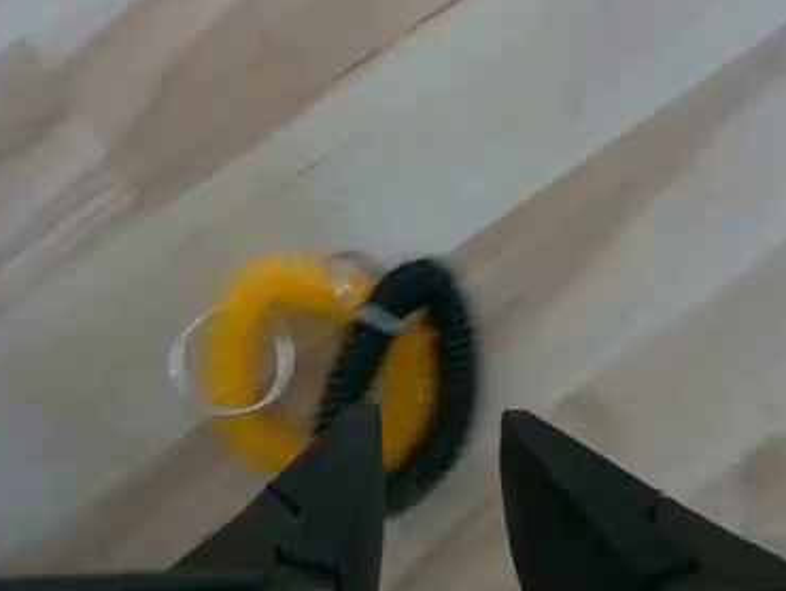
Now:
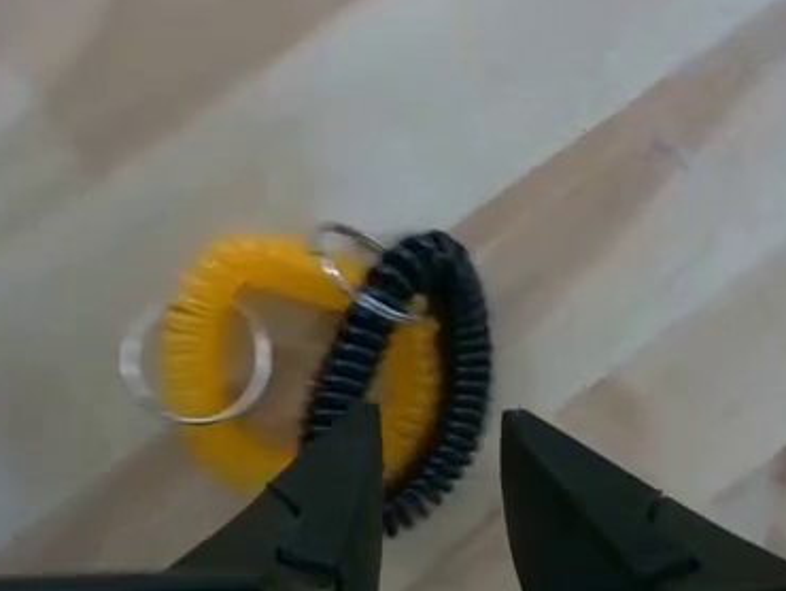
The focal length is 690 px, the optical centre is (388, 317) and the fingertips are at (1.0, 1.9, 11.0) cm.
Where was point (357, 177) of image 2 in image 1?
[367, 210]
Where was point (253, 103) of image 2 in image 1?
[281, 149]
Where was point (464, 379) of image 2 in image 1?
[453, 383]
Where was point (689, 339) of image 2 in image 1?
[662, 350]
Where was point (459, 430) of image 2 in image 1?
[452, 427]
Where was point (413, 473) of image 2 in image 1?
[410, 463]
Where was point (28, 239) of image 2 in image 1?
[94, 263]
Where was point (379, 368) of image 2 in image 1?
[379, 373]
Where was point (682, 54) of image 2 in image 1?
[658, 98]
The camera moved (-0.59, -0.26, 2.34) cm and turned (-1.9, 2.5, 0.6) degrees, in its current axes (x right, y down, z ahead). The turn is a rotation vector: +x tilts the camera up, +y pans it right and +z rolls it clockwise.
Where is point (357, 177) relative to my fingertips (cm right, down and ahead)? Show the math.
In image 1: (367, 210)
Lens distortion: small
With the camera's turn undone = (367, 210) rotated by (1.9, -2.5, -0.6) degrees = (335, 187)
Disparity in x = 335 - 357 = -22 px
Pixels from centre = 335 - 388 = -53 px
Depth = (focal length · move right - pixels from centre · move ahead) / disparity = (690 · (-0.59) - (-53) · 2.34) / (-22) = (-407.1 - (-124.02)) / (-22) = -283.08 / (-22) = 12.9 cm
Right of the camera = (x - centre x) · depth / focal length = (357 - 388) · 12.9 / 690 = -0.6 cm
Down from the camera = (y - centre y) · depth / focal length = (177 - 317) · 12.9 / 690 = -2.6 cm
Offset = (right, down, depth) - fingertips = (-0.6, -2.6, 12.9) - (1.0, 1.9, 11.0) = (-1.6, -4.5, 1.9) cm
Between the fingers? no
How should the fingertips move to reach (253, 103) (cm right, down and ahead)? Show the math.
In image 1: (281, 149)
Lens distortion: small
With the camera's turn undone = (281, 149) rotated by (1.9, -2.5, -0.6) degrees = (247, 124)
Disparity in y = 124 - 103 = 21 px
Pixels from centre = 124 - 317 = -193 px
Depth = (focal length · move down - pixels from centre · move ahead) / disparity = (690 · (-0.26) - (-193) · 2.34) / 21 = (-179.4 - (-451.62)) / 21 = 272.22 / 21 = 13.0 cm
Right of the camera = (x - centre x) · depth / focal length = (253 - 388) · 13.0 / 690 = -2.5 cm
Down from the camera = (y - centre y) · depth / focal length = (103 - 317) · 13.0 / 690 = -4.0 cm
Offset = (right, down, depth) - fingertips = (-2.5, -4.0, 13.0) - (1.0, 1.9, 11.0) = (-3.5, -5.9, 2.0) cm
Between the fingers? no
